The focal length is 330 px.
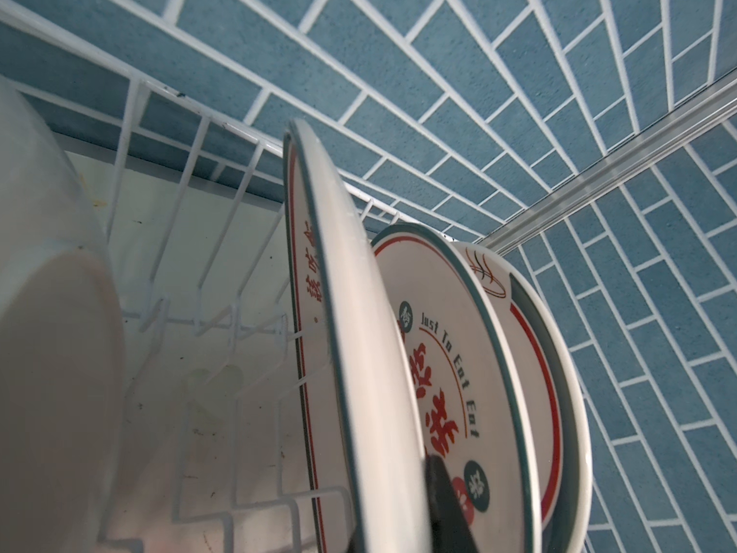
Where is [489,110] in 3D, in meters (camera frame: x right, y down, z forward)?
(0.123, -0.155, 0.320)

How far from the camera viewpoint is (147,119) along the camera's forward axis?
0.264 m

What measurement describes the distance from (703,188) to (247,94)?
1.737 ft

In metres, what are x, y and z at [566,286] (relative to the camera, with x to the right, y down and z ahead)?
(0.311, 0.015, 0.480)

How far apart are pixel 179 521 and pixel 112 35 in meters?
0.257

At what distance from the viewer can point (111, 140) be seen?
265 millimetres

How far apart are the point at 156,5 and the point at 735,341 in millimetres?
604

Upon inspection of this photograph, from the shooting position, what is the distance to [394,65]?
26.3cm

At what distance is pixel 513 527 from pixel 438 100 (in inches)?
11.89

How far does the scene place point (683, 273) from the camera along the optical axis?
1.239ft

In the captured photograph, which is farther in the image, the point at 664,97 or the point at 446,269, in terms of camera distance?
the point at 664,97

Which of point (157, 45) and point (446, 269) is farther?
point (157, 45)

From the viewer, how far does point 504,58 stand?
0.908 feet

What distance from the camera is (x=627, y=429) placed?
0.400 m

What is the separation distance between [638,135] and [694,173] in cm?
8.3

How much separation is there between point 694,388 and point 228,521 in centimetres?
50.7

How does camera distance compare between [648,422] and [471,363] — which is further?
[648,422]

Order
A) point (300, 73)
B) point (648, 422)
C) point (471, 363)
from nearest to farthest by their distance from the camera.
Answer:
point (471, 363) → point (300, 73) → point (648, 422)

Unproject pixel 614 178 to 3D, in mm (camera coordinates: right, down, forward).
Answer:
(351, -131, 434)

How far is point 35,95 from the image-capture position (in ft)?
0.774

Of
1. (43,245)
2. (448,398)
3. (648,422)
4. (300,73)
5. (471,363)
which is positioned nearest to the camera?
(43,245)

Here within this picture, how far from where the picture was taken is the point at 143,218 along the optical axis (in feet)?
0.808

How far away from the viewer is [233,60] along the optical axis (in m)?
0.240
